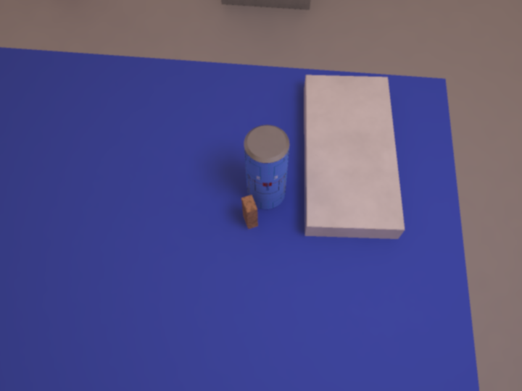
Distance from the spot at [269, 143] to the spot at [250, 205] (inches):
3.6 in
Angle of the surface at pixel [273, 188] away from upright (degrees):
0 deg
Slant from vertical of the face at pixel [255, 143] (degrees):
90 deg
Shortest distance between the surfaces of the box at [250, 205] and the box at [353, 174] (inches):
2.5 in
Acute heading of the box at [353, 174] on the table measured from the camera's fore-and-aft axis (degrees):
3 deg
